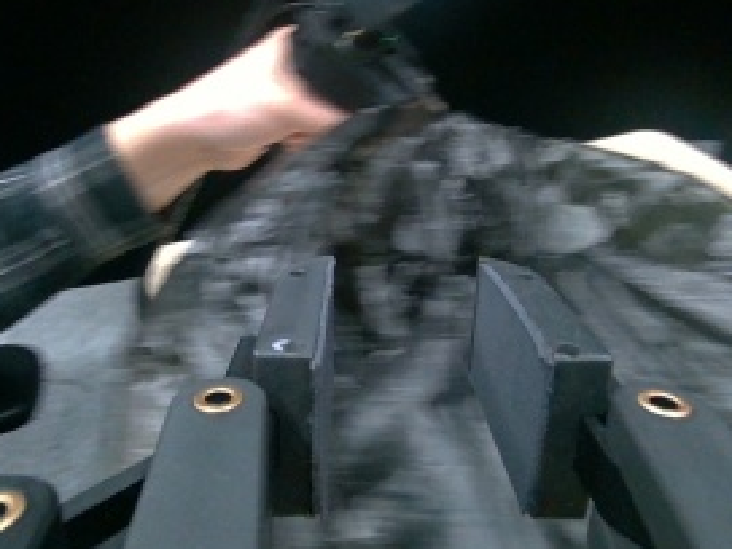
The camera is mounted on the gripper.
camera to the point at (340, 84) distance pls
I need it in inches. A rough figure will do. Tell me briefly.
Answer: From the viewpoint of this photo, the point at (340, 84) is 13 in away.
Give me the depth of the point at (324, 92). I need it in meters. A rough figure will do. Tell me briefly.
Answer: The range from the camera to the point at (324, 92) is 0.33 m.
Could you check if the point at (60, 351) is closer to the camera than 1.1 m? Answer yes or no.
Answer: no
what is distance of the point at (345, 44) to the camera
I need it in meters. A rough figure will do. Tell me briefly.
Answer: From the lens, the point at (345, 44) is about 0.32 m away.
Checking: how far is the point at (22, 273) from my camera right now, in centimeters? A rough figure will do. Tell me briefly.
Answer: Looking through the camera, the point at (22, 273) is about 35 cm away.
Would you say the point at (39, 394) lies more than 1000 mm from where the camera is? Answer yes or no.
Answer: no
